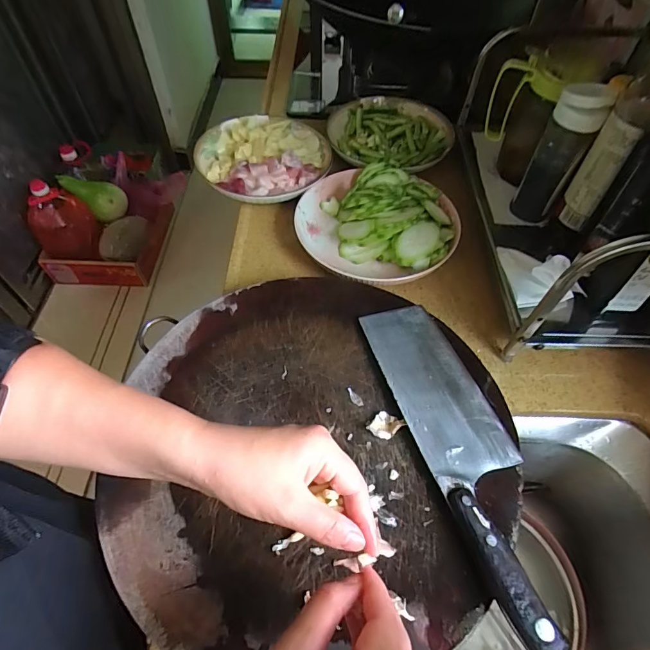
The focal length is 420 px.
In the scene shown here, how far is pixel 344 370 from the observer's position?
0.415 metres

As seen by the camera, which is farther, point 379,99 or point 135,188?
point 135,188

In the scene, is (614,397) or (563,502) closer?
(614,397)

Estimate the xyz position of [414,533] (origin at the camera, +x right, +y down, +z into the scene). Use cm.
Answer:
(7.0, 16.4, 33.2)

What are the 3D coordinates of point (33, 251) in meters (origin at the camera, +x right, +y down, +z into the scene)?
(-0.924, -0.233, 1.340)

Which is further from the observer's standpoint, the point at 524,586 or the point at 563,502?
the point at 563,502

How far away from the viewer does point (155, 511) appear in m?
0.337

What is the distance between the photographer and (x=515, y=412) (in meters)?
0.440

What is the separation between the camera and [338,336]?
0.439m

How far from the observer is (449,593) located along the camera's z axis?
30.8 cm

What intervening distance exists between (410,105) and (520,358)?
1.568ft

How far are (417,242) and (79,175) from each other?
135.5 cm

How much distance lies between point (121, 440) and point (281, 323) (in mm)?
223

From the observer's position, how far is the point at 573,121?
1.454 ft

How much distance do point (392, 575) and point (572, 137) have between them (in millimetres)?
474

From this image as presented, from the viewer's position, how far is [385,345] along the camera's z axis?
426mm

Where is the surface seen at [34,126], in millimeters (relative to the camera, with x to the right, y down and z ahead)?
(-948, -646, 1377)

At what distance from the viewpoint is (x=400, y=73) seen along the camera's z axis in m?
0.847

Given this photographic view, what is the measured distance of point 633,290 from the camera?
424 mm

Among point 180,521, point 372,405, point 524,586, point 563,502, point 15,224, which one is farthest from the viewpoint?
point 15,224

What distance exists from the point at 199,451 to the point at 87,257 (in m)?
1.334

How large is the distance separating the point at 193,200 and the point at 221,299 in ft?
4.759

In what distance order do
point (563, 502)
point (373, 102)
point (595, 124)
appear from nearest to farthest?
point (595, 124), point (563, 502), point (373, 102)
